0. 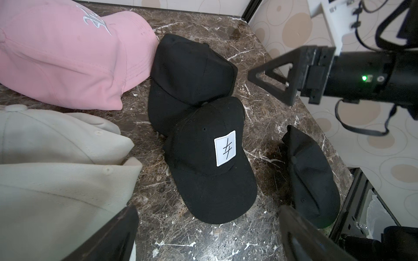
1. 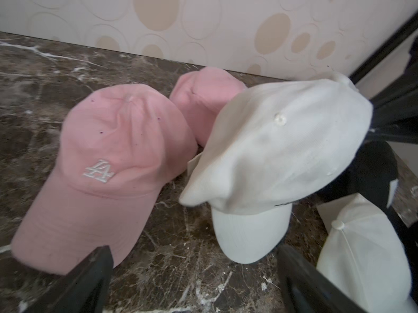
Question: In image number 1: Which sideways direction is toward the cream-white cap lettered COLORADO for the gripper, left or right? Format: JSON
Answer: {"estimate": "right"}

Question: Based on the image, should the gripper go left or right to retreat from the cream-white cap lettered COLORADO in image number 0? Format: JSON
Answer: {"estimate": "right"}

